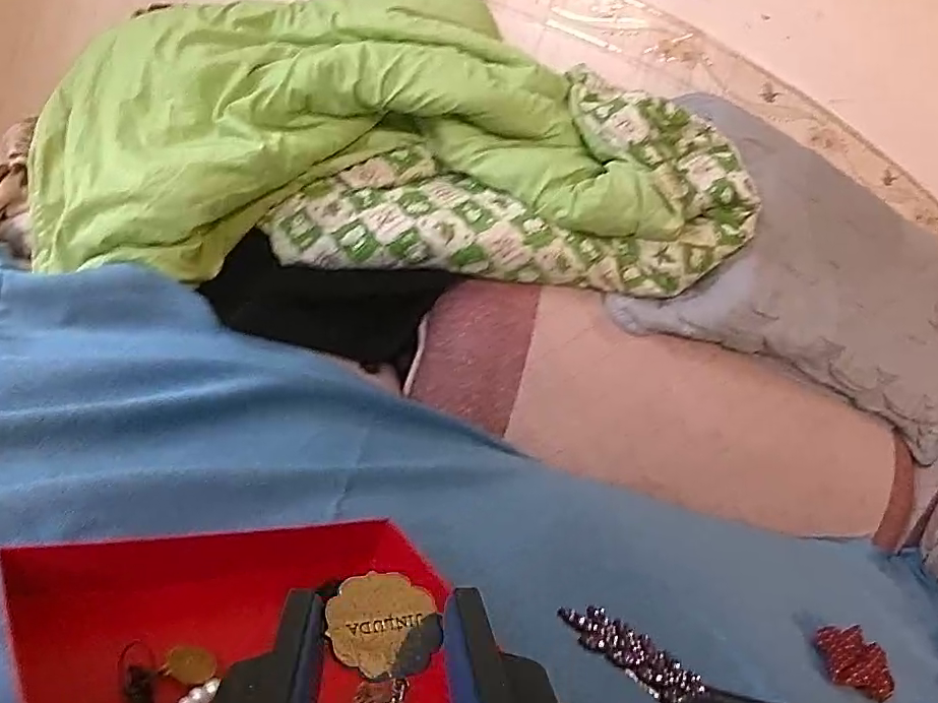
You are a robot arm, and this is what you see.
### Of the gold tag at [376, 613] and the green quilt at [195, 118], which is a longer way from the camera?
The green quilt

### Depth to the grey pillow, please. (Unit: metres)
0.658 meters

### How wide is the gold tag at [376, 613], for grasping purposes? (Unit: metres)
0.017 meters

